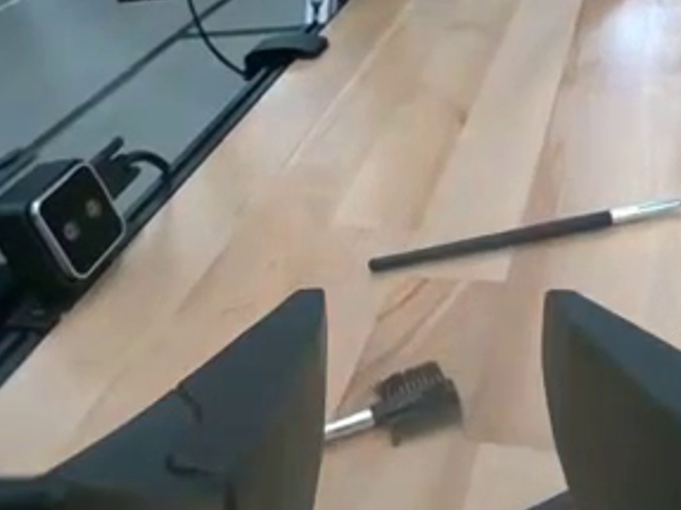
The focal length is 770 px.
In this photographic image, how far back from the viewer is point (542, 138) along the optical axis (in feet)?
1.29

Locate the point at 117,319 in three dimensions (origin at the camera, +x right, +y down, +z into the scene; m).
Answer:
(-0.099, 0.028, 0.351)

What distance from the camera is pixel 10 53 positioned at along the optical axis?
3551 mm

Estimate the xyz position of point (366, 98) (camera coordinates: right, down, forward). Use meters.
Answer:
(0.017, -0.098, 0.477)

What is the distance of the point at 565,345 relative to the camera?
9.7 cm

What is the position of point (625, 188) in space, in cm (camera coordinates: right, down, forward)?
(12.9, -3.0, 34.2)

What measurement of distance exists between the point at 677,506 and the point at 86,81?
3.19m

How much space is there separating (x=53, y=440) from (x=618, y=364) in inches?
10.37

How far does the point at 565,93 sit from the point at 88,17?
3.77 metres

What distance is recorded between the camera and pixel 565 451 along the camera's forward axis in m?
0.10

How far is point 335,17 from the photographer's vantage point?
0.61 m

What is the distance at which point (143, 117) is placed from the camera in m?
2.62

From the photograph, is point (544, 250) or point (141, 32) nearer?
point (544, 250)

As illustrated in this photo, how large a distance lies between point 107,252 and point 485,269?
18.1 cm

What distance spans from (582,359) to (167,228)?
1.101 ft

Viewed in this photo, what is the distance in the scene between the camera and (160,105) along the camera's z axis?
105.80 inches

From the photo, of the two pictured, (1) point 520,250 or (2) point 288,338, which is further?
(1) point 520,250

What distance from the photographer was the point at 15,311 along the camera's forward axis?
0.37 m

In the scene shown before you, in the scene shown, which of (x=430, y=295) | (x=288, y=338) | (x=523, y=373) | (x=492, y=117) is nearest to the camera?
(x=288, y=338)

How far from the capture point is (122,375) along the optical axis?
319mm

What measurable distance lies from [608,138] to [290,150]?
17.5 centimetres

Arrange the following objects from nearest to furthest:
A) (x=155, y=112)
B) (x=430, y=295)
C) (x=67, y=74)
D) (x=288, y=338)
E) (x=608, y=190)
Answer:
(x=288, y=338)
(x=430, y=295)
(x=608, y=190)
(x=155, y=112)
(x=67, y=74)

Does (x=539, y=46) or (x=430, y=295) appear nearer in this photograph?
(x=430, y=295)
